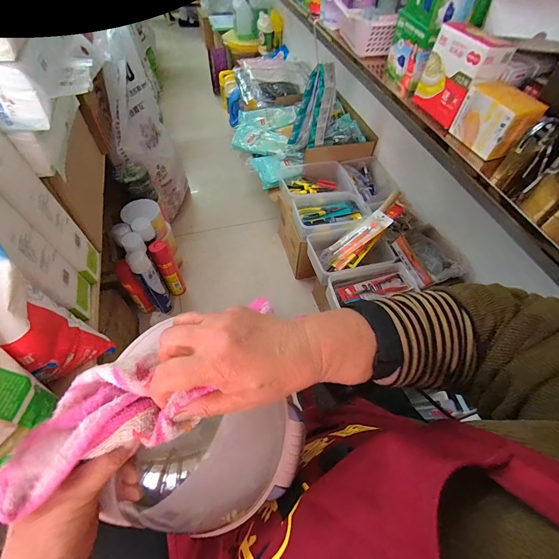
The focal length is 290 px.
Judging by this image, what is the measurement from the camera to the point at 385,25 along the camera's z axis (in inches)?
26.00

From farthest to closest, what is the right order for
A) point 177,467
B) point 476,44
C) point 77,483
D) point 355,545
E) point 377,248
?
point 377,248
point 476,44
point 177,467
point 77,483
point 355,545

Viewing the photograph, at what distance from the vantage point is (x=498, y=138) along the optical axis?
471 millimetres

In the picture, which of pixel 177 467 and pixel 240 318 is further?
pixel 177 467

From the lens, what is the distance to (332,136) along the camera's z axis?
127.8 centimetres

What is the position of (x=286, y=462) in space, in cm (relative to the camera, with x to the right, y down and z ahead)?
(0.7, 18.8, 30.1)

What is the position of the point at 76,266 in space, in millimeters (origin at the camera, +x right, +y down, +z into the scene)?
(-415, -26, 600)

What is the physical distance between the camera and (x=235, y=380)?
22.3 cm

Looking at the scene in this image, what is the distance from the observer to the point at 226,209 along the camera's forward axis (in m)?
1.413

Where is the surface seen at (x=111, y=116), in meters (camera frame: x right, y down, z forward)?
(-0.583, -0.567, 1.022)

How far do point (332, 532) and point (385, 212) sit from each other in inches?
37.74

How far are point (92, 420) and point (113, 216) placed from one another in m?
1.058

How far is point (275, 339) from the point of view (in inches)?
9.64

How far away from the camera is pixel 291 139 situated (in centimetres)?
123.2

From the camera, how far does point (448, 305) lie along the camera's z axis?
0.274 meters

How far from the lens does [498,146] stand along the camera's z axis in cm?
49.0

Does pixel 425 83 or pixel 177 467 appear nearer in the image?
pixel 177 467

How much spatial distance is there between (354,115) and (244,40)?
1.361m

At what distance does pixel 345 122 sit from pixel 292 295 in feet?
2.484

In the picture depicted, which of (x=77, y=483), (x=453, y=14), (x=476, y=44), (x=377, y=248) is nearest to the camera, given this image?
(x=77, y=483)

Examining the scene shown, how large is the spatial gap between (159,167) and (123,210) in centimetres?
30.8

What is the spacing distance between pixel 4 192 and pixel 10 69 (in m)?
0.169

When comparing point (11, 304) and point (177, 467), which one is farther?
point (11, 304)
